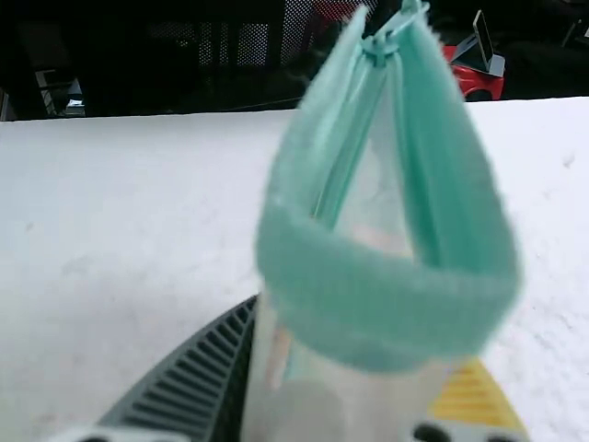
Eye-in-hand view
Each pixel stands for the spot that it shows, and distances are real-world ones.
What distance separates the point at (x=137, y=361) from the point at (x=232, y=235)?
12.2cm
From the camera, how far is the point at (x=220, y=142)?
44.1cm
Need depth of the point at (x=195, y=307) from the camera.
29.2cm
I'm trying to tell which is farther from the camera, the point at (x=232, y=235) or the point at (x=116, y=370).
The point at (x=232, y=235)
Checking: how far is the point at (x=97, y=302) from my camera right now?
29.0cm
